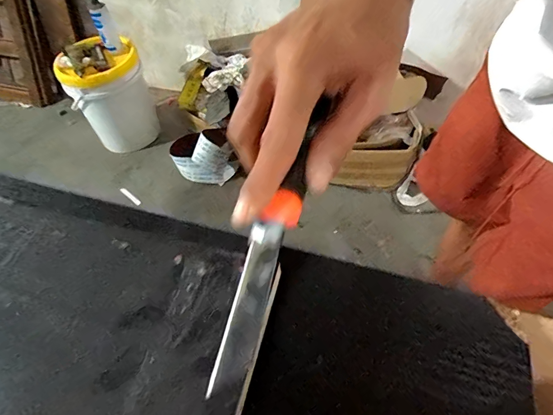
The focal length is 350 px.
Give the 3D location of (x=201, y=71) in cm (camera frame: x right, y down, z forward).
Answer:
(-33.8, -61.4, 156.3)

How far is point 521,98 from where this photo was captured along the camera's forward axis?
45.7 centimetres

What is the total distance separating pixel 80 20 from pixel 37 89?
62.4cm

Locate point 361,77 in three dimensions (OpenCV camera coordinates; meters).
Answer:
(0.044, -0.068, 0.185)

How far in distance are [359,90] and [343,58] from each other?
1.9 cm

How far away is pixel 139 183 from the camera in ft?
5.293

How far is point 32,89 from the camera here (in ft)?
6.874

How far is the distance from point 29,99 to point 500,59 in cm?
255.6

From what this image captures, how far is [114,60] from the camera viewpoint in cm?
135.8

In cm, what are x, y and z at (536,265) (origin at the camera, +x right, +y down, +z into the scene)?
(35.4, 7.9, 49.6)

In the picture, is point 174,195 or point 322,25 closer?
point 322,25

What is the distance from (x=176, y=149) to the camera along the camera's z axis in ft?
4.544

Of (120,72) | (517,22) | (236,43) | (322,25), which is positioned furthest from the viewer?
(236,43)

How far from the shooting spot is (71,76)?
125.7cm

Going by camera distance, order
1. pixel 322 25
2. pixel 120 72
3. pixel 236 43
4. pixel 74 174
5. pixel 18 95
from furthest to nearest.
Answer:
pixel 18 95 → pixel 74 174 → pixel 236 43 → pixel 120 72 → pixel 322 25

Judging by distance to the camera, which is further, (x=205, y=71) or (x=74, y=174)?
(x=74, y=174)

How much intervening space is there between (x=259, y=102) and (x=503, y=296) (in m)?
0.523

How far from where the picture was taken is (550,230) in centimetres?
47.9

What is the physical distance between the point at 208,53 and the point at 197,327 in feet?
5.275

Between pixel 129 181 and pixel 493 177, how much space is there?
1420 mm

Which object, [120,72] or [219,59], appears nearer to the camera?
[120,72]

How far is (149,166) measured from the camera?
5.297ft

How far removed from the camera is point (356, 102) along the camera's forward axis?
0.622ft
